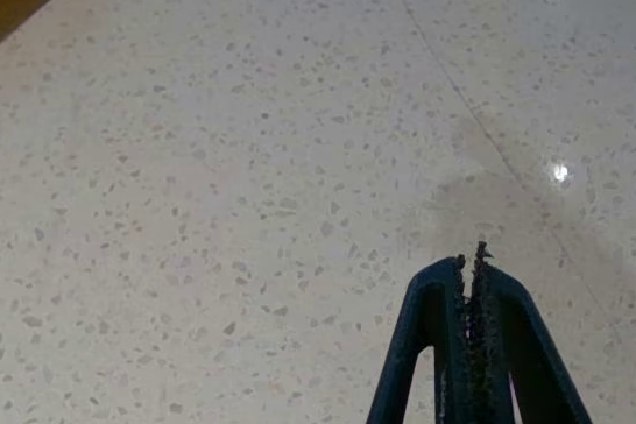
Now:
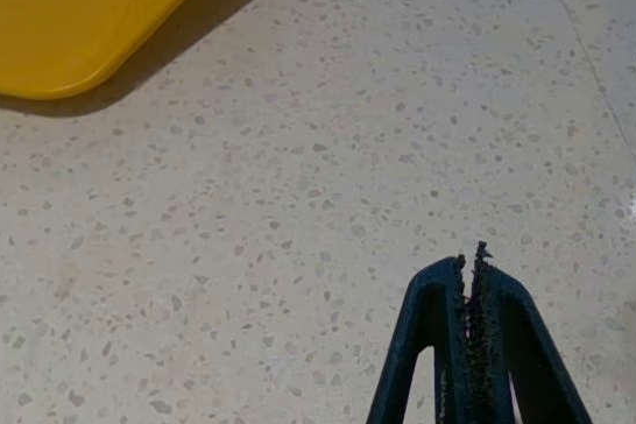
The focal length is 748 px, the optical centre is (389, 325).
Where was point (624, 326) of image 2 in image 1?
[440, 206]
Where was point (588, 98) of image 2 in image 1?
[398, 20]
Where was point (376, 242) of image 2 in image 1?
[216, 162]
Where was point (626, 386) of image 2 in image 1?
[444, 254]
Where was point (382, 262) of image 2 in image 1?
[223, 178]
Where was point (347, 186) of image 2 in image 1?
[187, 118]
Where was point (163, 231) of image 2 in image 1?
[22, 175]
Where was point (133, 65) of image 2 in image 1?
out of view
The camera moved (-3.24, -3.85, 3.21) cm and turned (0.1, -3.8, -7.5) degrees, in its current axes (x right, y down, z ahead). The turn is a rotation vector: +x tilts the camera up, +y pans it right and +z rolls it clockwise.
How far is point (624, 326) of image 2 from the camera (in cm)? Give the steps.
In image 1: (440, 206)
Lens distortion: small
With the camera's turn undone = (440, 206) rotated by (-0.1, 3.8, 7.5) degrees = (505, 217)
Shift in x = 505 - 624 = -119 px
Pixels from centre = 505 - 389 = 116 px
Depth = (focal length × move right - pixels from centre × move ahead) / shift = (748 × (-3.24) - 116 × 3.21) / (-119) = (-2423.52 - 372.36) / (-119) = -2795.88 / (-119) = 23.5 cm
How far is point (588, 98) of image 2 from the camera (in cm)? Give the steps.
In image 1: (398, 20)
Lens distortion: small
With the camera's turn undone = (398, 20) rotated by (-0.1, 3.8, 7.5) degrees = (487, 27)
Shift in x = 487 - 588 = -101 px
Pixels from centre = 487 - 389 = 98 px
Depth = (focal length × move right - pixels from centre × move ahead) / shift = (748 × (-3.24) - 98 × 3.21) / (-101) = (-2423.52 - 314.58) / (-101) = -2738.1 / (-101) = 27.1 cm
